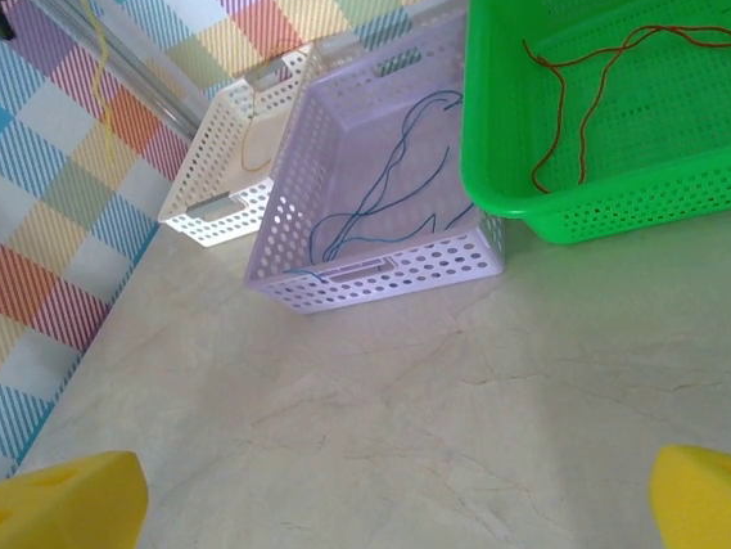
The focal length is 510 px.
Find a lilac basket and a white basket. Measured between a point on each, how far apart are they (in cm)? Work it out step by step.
Lilac basket: at (343, 134), depth ≈ 71.3 cm
White basket: at (217, 199), depth ≈ 62.9 cm
Difference across the image ≈ 18.4 cm
Depth difference = 71.3 - 62.9 = 8.4 cm
Distance = √(difference across the image² + depth difference²) = √(18.4² + 8.4²) = 20.2 cm
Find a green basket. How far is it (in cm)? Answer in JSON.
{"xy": [691, 138], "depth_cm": 41.8}
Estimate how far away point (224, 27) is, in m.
0.778
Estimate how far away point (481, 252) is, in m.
0.421
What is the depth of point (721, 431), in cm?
30.6
